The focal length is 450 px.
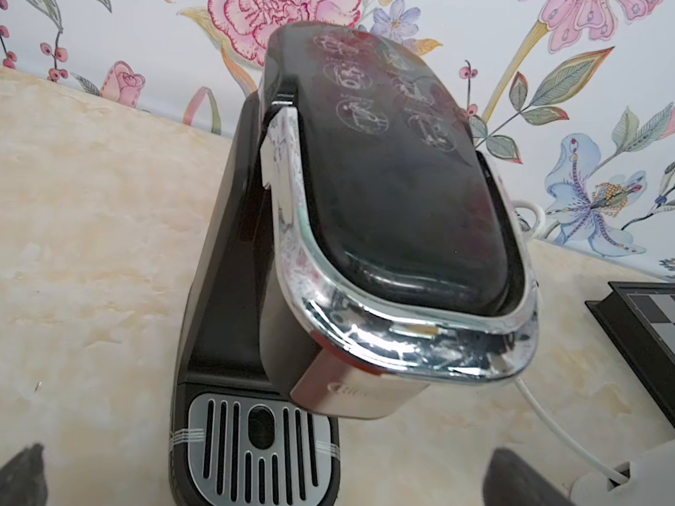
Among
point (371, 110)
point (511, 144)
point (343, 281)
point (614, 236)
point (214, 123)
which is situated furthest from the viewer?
point (614, 236)

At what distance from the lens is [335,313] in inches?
5.21

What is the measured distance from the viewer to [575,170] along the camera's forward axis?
0.619 meters

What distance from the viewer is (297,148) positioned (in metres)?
0.159

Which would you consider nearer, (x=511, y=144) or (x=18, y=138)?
(x=18, y=138)

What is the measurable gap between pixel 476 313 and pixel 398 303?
26 millimetres

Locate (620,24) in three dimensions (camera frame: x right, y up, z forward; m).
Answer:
(0.283, 0.220, 0.496)

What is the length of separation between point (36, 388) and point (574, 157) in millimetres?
622

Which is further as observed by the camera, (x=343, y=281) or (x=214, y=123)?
(x=214, y=123)

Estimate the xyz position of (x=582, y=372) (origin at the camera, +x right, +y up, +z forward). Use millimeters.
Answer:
(245, -113, 513)

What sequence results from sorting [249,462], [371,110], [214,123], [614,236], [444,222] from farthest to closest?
[614,236] → [214,123] → [249,462] → [371,110] → [444,222]

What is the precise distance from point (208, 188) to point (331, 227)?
357mm

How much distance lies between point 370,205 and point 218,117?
45.2 cm

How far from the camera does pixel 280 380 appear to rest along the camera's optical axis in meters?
0.184

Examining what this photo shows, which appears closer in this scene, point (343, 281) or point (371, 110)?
point (343, 281)

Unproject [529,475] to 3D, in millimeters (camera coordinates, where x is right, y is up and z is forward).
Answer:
(35, -39, 95)

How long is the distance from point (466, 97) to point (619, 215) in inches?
11.34

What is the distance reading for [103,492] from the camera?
26.6 centimetres

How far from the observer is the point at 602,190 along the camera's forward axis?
0.643 metres

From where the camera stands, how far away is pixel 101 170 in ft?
1.384

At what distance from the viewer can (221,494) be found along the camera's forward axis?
10.79 inches

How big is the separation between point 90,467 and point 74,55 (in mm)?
441

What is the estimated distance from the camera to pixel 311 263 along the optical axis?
0.134m
